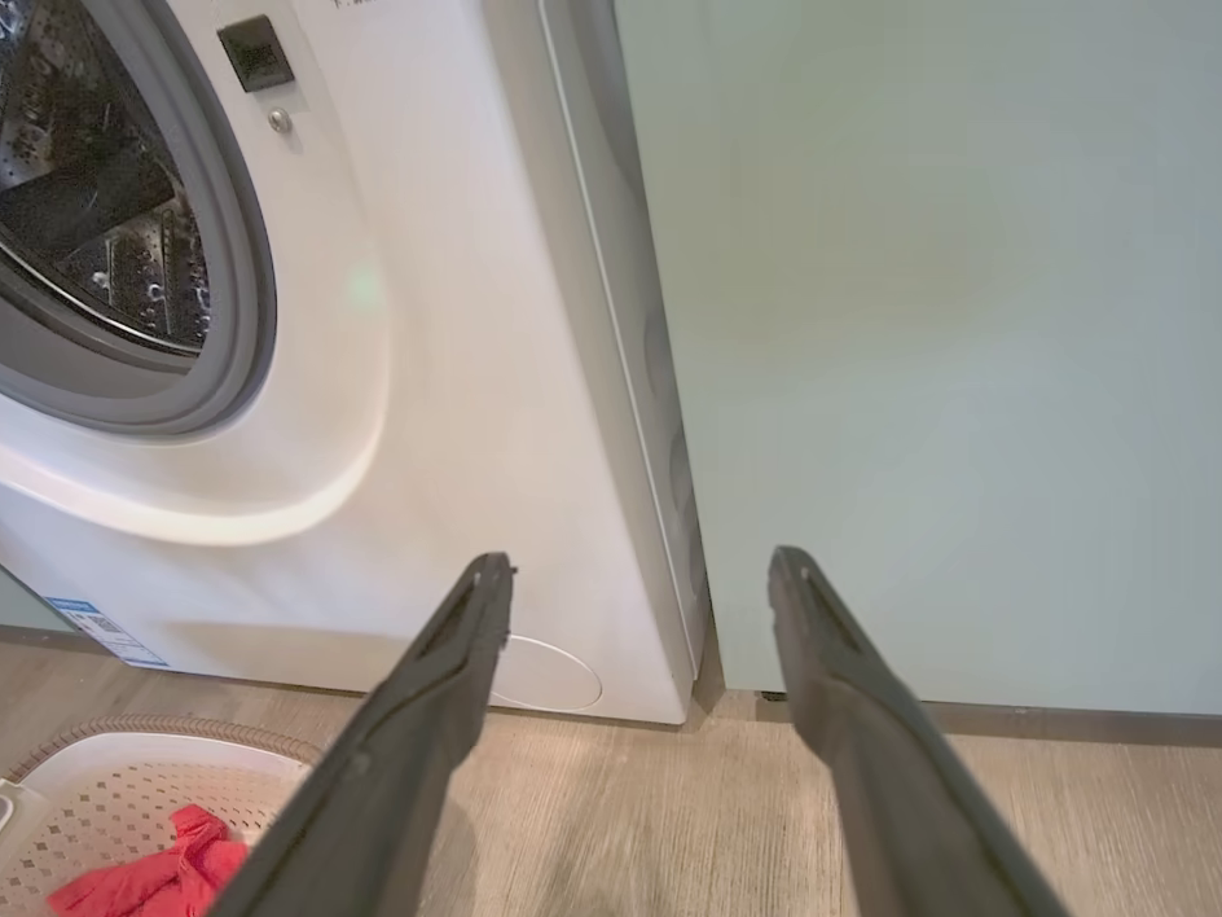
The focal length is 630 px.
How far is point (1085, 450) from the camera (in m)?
0.262
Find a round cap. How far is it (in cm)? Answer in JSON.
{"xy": [544, 674], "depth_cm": 47.2}
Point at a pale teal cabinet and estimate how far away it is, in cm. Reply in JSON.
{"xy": [1037, 323], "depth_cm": 22.9}
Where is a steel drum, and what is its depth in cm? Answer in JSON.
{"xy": [53, 170], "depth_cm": 48.7}
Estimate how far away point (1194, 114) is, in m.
0.179
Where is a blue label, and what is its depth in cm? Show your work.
Position in the image: (97, 627)
Edges: (61, 598), (150, 665)
Apparent size = √((150 − 61)² + (665 − 598)²) = 111 px
Real size ≈ 10.8 cm
Distance = focal length × real size ÷ apparent size = 630 × 10.8 ÷ 111 = 61.3 cm
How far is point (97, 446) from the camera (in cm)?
41.5
